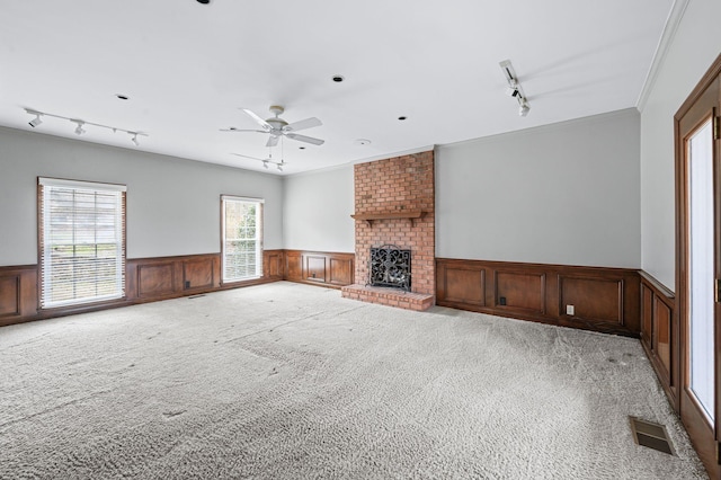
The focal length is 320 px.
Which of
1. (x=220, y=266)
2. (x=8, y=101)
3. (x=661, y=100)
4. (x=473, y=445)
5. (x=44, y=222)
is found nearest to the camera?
(x=473, y=445)

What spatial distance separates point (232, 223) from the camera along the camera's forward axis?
23.6ft

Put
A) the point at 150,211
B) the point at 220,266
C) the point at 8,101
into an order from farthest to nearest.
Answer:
1. the point at 220,266
2. the point at 150,211
3. the point at 8,101

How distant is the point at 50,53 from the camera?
2572mm

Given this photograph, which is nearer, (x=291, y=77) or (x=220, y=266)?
(x=291, y=77)

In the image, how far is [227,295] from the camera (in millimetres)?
6391

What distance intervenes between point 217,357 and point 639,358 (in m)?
4.27

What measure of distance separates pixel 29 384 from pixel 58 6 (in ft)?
9.76

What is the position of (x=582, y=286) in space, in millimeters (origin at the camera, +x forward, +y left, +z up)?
(4176, -2920, -613)

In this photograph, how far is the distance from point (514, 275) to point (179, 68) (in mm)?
4779

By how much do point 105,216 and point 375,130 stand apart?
4.72 metres

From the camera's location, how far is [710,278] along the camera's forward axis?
6.16 feet

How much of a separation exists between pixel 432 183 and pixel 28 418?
5277 millimetres

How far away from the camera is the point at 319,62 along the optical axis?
2.74 metres

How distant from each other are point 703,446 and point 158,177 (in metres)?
7.42

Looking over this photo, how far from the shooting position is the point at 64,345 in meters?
3.68

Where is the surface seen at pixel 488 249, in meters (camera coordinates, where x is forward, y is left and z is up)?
(4.95, -1.99, -0.15)

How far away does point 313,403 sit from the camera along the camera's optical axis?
242cm

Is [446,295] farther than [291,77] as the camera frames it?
Yes

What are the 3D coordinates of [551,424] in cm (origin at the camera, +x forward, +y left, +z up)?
(215, -129, -124)

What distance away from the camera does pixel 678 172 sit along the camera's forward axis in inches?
88.4

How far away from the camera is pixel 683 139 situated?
218 cm

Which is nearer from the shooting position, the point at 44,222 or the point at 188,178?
the point at 44,222
